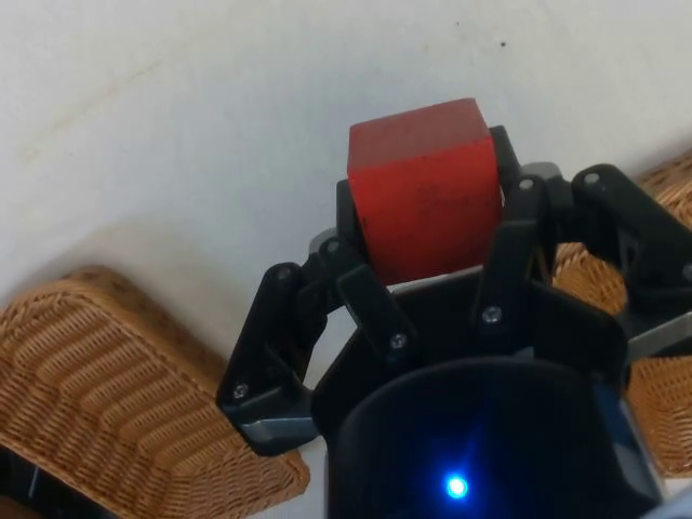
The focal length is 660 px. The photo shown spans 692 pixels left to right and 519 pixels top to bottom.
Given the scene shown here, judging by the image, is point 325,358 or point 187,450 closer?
point 325,358

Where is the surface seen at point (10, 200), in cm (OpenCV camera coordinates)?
(-24.9, -5.2, 49.0)

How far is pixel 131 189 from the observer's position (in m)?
0.482

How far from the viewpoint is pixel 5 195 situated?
0.487 meters

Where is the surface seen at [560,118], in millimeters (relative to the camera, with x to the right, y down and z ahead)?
(142, -102, 443)

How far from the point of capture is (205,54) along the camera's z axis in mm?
419

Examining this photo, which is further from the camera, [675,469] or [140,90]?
[675,469]

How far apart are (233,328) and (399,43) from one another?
0.279m

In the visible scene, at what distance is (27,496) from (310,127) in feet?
2.163

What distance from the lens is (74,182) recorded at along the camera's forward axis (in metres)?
0.479

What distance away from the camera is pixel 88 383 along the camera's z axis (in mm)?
598

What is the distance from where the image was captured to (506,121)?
444 mm

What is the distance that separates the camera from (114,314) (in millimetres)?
475

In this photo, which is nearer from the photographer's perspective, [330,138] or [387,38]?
[387,38]

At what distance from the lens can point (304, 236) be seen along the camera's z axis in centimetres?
50.5

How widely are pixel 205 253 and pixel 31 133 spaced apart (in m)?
0.146

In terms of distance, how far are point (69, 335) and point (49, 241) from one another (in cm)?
9.2

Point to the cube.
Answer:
(415, 162)
